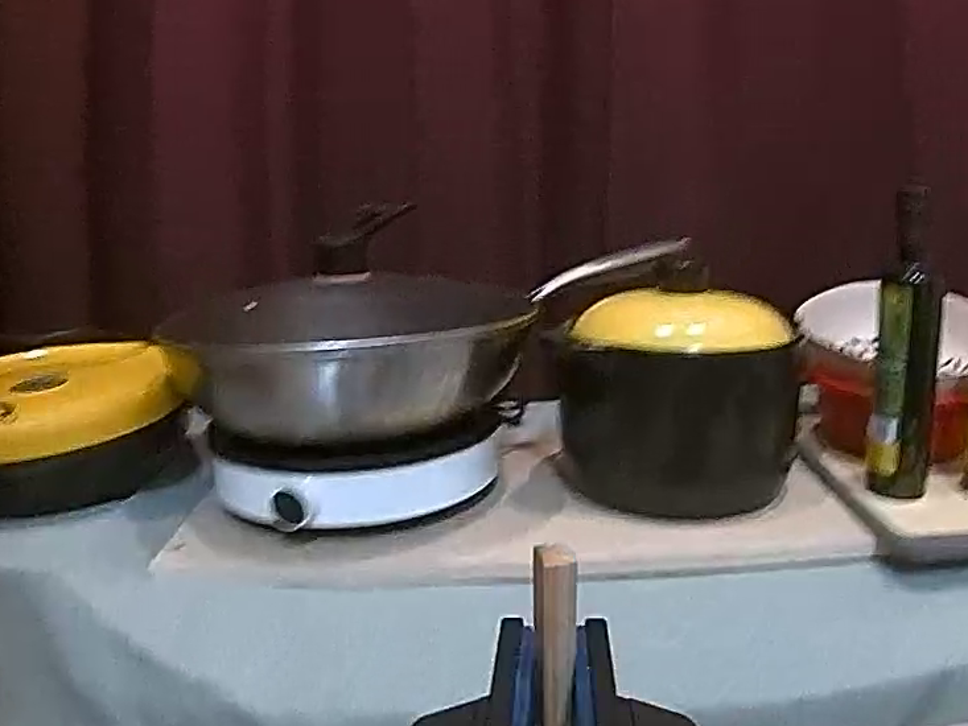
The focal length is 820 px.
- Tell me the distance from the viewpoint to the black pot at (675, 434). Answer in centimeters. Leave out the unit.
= 64.2
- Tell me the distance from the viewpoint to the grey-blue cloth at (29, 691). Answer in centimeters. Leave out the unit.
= 50.6
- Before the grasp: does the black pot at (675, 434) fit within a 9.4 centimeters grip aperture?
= no
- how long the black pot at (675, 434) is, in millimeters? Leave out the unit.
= 198
